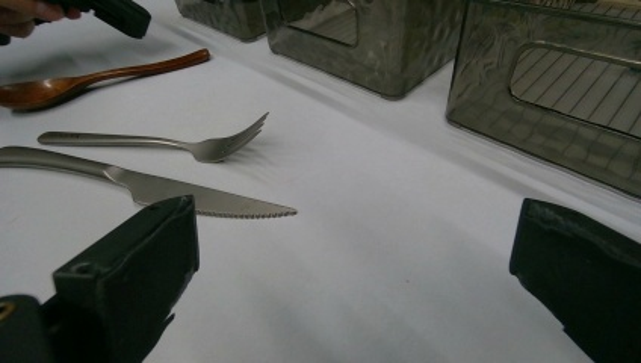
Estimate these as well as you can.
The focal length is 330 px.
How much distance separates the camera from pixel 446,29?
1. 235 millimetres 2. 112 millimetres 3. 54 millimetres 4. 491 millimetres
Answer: 1. 235 millimetres
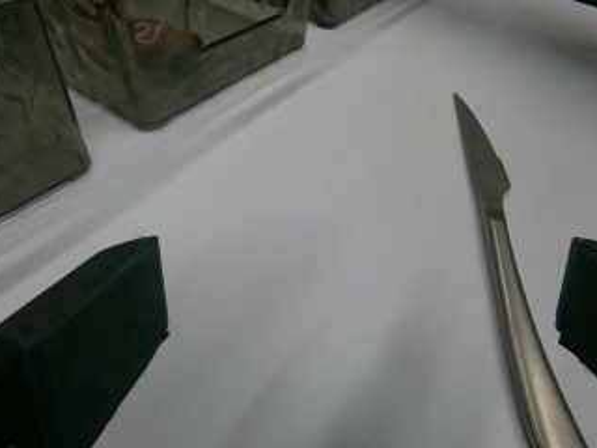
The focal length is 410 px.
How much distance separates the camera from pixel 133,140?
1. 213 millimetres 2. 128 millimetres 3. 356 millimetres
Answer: 1. 213 millimetres
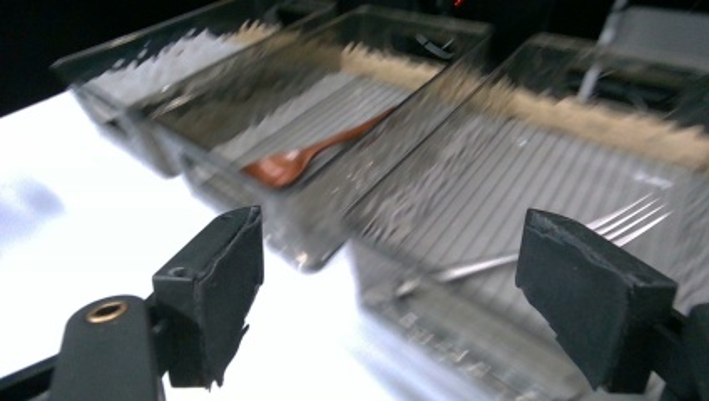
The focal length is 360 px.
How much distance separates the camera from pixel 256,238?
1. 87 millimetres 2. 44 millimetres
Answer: 1. 87 millimetres
